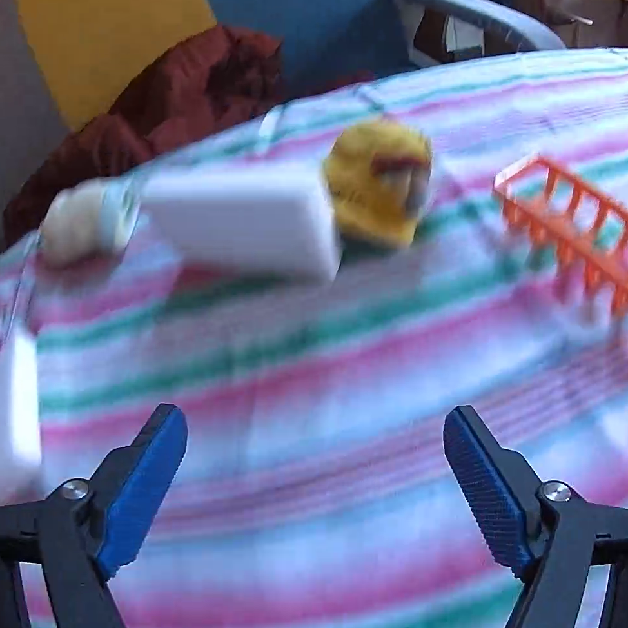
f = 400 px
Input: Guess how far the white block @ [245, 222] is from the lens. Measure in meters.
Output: approx. 0.174 m
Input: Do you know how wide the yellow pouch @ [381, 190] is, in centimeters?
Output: approx. 5.1 cm
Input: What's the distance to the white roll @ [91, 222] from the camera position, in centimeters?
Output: approx. 23.7 cm
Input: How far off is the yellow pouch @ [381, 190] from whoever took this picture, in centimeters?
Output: approx. 17.7 cm
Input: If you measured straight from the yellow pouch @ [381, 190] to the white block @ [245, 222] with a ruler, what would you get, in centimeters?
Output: approx. 6.3 cm
